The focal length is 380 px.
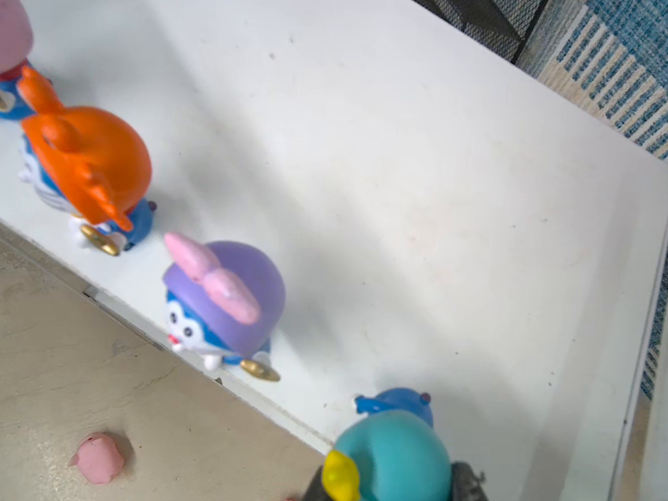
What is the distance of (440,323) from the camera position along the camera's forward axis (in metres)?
0.137

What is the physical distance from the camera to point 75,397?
16.93 inches

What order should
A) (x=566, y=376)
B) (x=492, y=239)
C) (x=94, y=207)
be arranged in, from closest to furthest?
(x=94, y=207)
(x=566, y=376)
(x=492, y=239)

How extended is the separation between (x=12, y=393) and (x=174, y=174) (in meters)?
0.409

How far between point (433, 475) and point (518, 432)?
0.064 m

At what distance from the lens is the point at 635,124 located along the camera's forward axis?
0.386m

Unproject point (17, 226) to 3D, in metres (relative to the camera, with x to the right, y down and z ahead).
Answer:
(-0.100, -0.007, 0.141)

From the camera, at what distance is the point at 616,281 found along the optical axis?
15.0cm

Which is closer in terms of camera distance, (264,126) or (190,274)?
(190,274)

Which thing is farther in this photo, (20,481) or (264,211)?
(20,481)

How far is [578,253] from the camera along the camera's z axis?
6.08 inches

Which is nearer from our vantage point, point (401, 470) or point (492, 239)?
point (401, 470)

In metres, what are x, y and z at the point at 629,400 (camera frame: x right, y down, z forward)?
(0.114, 0.054, 0.129)

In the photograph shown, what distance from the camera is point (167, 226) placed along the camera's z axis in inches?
5.70

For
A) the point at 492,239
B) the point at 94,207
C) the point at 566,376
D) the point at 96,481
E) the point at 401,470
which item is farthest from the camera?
the point at 96,481

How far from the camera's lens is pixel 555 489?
115 mm

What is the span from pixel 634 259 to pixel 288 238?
15.2cm

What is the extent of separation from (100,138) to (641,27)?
47.5 centimetres

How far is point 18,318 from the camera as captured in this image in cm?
46.1

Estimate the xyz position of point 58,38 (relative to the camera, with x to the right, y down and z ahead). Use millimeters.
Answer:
(-107, -78, 176)

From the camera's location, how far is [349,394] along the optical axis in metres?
0.125

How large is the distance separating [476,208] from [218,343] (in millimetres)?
116

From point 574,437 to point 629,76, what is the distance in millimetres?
418
